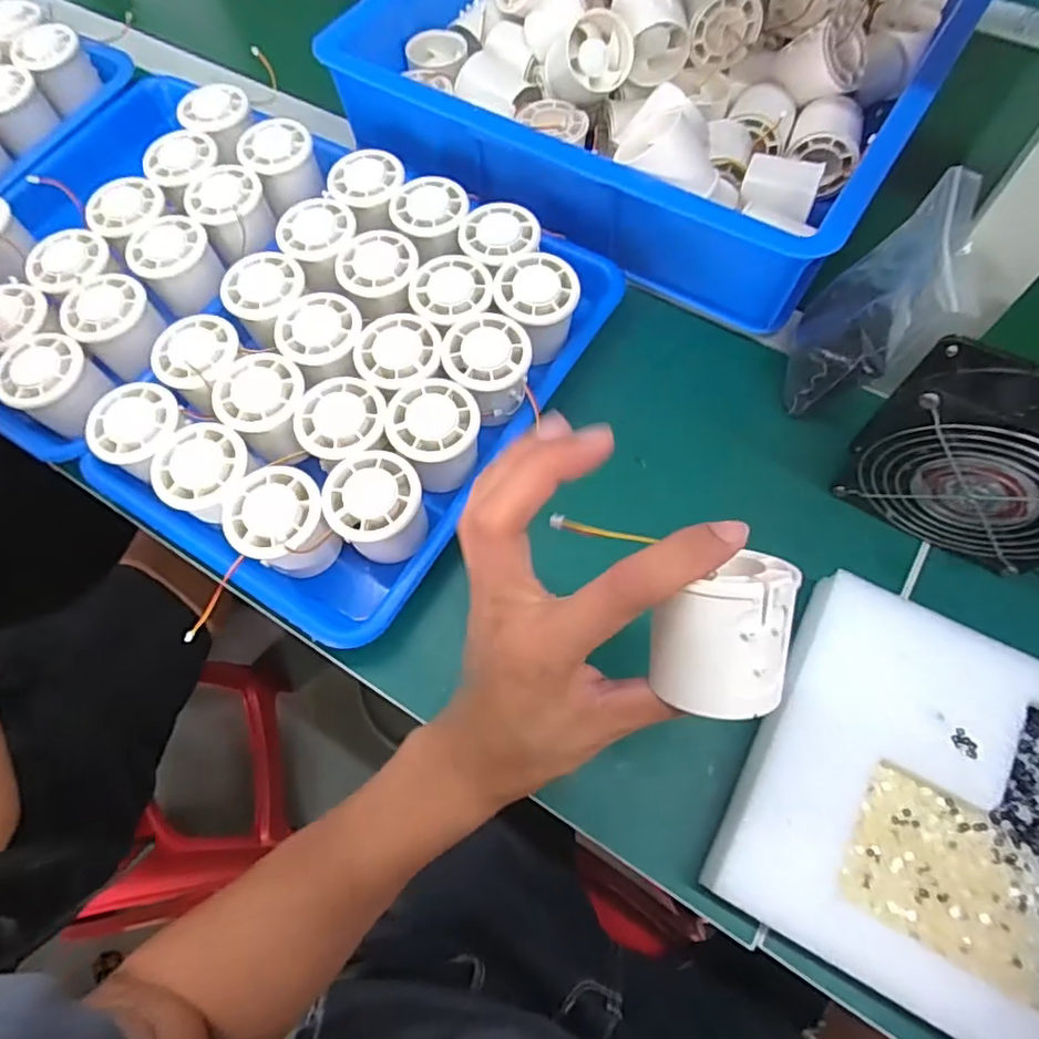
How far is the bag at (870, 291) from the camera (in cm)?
39.1
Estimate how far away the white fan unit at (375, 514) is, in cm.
38.7
